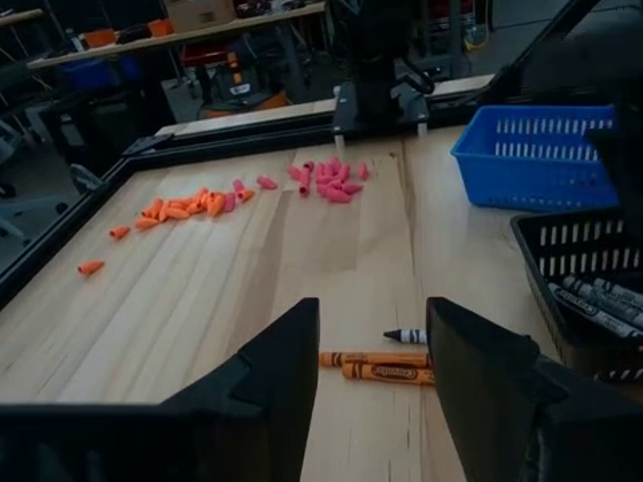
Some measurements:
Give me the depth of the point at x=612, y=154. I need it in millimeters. Depth: 199 mm.
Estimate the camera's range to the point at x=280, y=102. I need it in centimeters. Around 234.9 cm.
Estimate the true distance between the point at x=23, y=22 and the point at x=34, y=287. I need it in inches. Best guess: 156.9 in.
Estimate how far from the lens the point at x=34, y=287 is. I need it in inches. Its depth is about 17.6 in.
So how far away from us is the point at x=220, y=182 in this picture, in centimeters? About 55.8 cm.
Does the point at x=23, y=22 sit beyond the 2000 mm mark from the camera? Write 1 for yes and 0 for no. 1
